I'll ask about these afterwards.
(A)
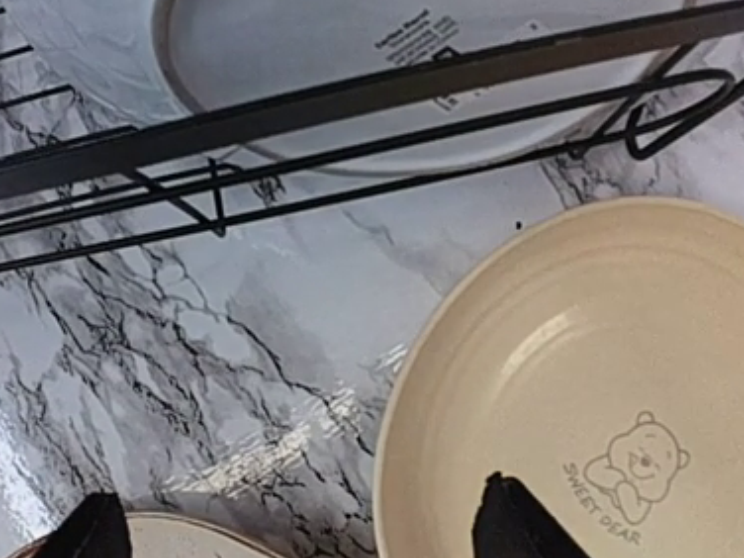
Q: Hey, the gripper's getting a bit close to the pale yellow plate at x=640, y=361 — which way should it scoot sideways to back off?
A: Left
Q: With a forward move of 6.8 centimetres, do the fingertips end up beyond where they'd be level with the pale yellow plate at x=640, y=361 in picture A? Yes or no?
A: No
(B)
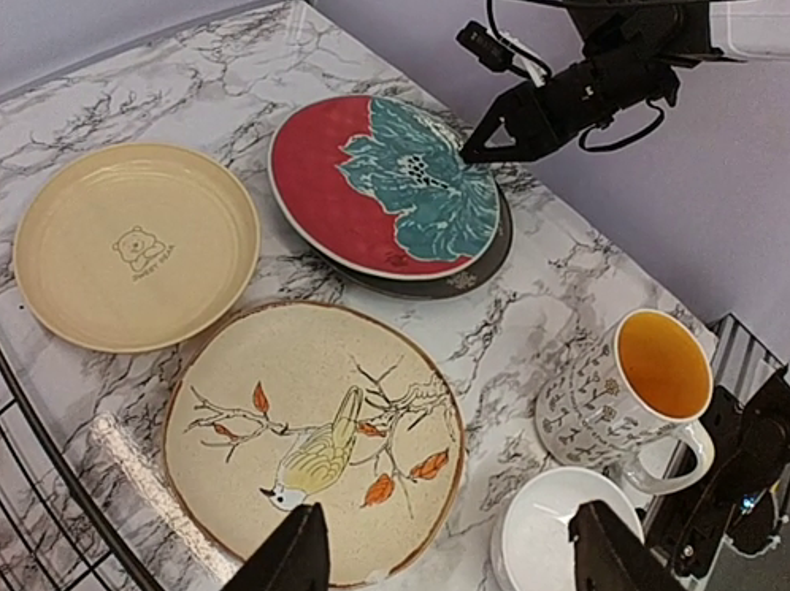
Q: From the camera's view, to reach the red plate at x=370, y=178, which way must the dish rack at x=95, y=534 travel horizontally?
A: Right
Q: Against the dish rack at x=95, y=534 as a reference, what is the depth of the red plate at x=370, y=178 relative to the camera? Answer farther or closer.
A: Farther
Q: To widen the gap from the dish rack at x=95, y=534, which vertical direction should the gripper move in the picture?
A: Up
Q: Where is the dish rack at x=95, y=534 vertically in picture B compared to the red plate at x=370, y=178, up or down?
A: Down
